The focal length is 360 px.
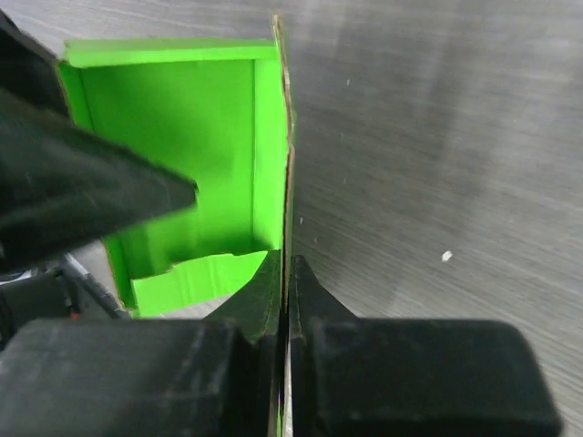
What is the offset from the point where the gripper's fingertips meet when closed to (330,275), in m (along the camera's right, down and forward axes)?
(0.024, 0.014, 0.050)

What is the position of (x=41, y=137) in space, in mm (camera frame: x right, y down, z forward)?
(-80, -25, 112)

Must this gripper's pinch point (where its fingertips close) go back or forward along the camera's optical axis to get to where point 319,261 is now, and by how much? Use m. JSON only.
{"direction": "forward", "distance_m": 0.053}

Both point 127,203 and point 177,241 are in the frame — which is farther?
point 177,241

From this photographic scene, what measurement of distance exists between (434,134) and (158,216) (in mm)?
123

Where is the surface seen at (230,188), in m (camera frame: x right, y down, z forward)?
(-0.031, -0.015, 0.177)

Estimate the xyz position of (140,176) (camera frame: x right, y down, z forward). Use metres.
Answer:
(-0.059, -0.016, 0.137)

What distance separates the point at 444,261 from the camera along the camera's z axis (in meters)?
0.16

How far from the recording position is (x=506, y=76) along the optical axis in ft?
0.45

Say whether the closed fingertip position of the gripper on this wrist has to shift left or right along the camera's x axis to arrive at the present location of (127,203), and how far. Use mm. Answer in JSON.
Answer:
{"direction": "left", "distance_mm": 62}

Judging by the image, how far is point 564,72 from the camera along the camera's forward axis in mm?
127

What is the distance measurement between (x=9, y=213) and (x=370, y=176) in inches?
5.78

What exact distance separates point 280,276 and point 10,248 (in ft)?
0.32

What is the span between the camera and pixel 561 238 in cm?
13.6

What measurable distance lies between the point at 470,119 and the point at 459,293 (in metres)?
0.08

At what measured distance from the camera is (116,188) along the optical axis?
0.13 m

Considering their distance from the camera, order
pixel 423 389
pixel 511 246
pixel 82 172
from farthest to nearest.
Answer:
pixel 511 246 > pixel 82 172 > pixel 423 389

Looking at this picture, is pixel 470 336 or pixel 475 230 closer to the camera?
pixel 470 336

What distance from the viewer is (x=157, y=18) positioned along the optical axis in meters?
0.24

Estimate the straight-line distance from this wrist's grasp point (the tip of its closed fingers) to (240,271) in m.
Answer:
0.04

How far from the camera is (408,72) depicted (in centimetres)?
15.7

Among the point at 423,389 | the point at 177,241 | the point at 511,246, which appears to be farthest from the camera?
the point at 177,241

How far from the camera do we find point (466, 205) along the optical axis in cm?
15.3

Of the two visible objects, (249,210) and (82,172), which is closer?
(82,172)

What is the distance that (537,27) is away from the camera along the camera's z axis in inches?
5.08

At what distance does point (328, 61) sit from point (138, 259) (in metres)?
0.14
